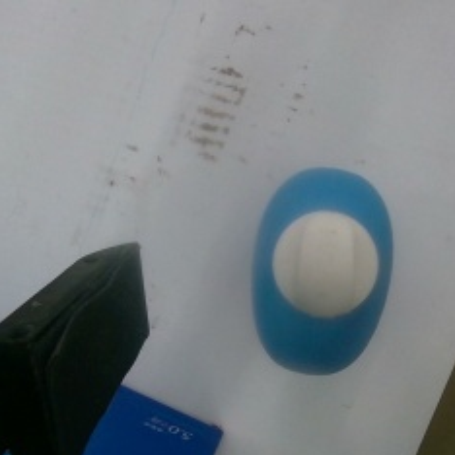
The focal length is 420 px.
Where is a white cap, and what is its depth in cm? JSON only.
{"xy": [325, 263], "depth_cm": 12.6}
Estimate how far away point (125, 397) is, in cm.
31.2
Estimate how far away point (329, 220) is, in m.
0.127
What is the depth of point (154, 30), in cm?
32.5
